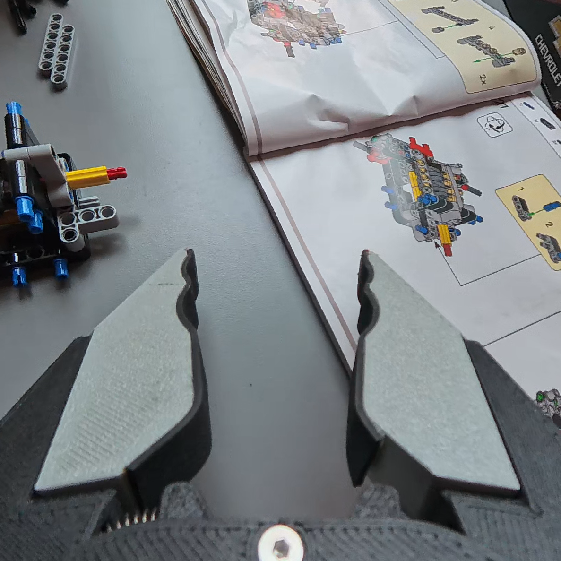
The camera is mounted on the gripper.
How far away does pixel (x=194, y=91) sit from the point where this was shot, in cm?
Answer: about 22.0cm
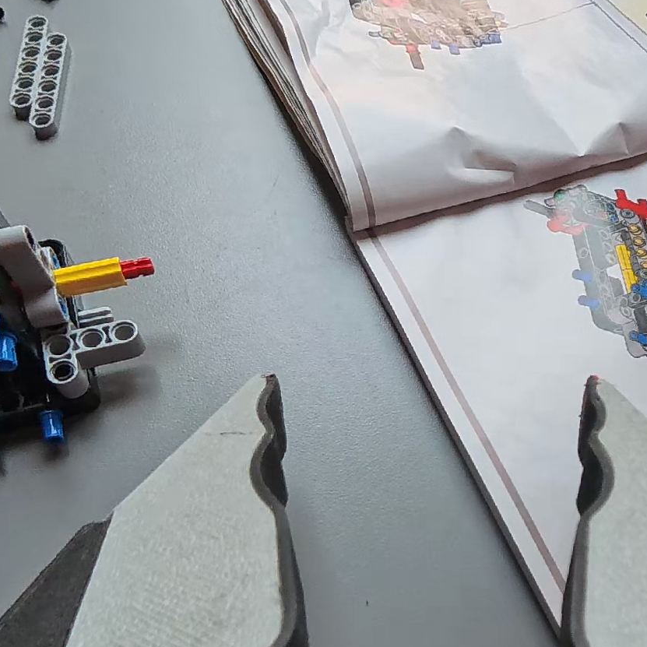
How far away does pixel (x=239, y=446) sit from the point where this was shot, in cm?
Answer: about 10.9cm
